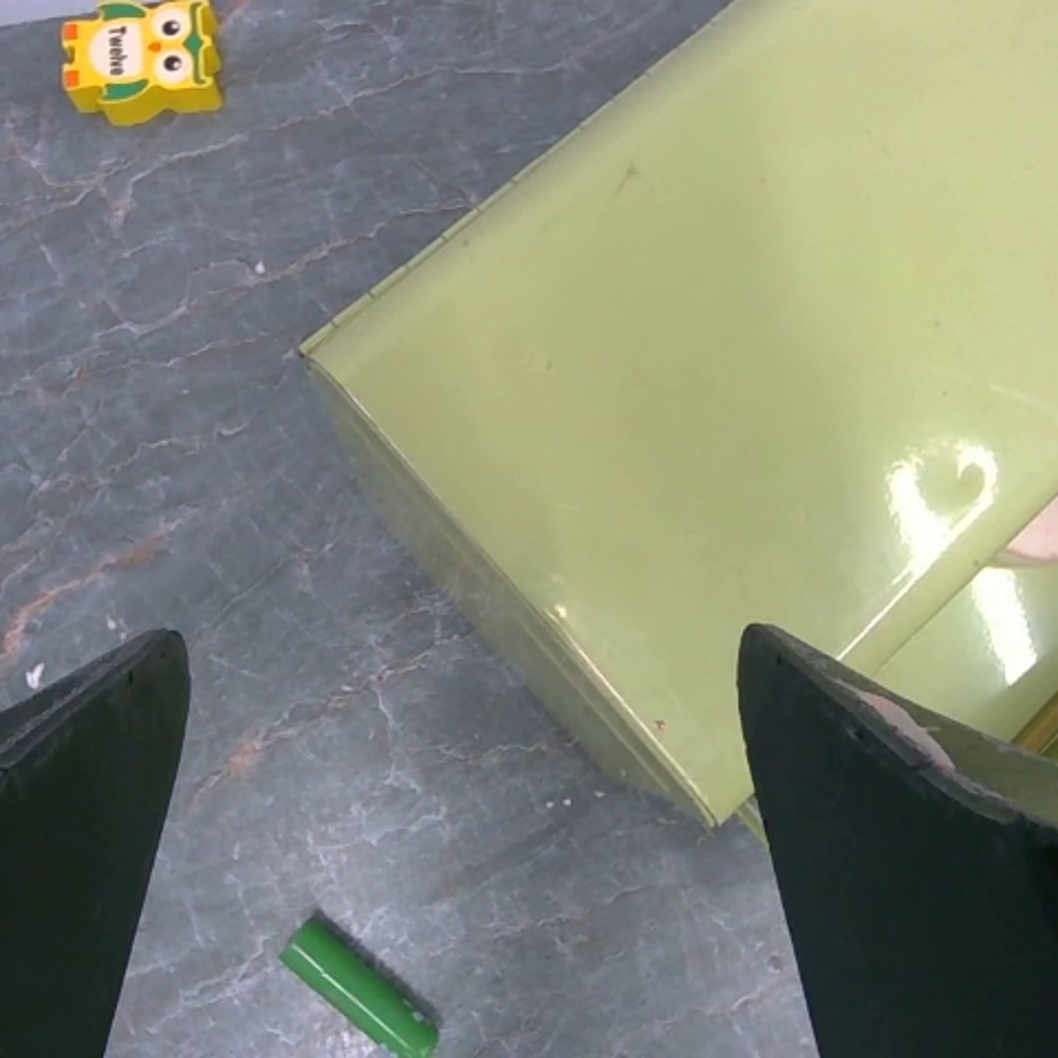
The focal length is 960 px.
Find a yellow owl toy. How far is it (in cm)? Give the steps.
Position in the image: (142, 65)
Opposite edges: (64, 65), (218, 60)
Apparent size = sqrt((218 - 64)**2 + (65 - 60)**2) = 154 px
Physical size ~ 7.1 cm
Distance = focal length * physical size / apparent size = 960 * 7.1 / 154 = 44.3 cm
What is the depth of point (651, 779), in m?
0.254
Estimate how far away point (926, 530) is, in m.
0.229
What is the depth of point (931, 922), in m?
0.088
